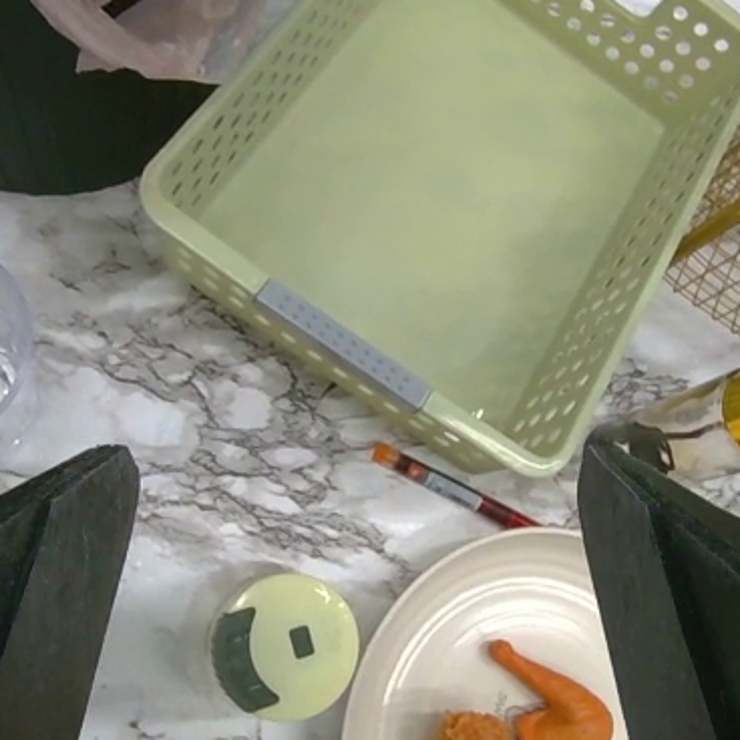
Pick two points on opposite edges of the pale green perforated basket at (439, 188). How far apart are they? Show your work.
Real span ≈ 20.7 cm
Opposite edges: (284, 22), (660, 274)
Apparent span = √((660 − 284)² + (274 − 22)²) = 453 px
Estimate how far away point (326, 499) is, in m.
0.380
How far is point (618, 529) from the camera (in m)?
0.124
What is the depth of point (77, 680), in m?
0.120
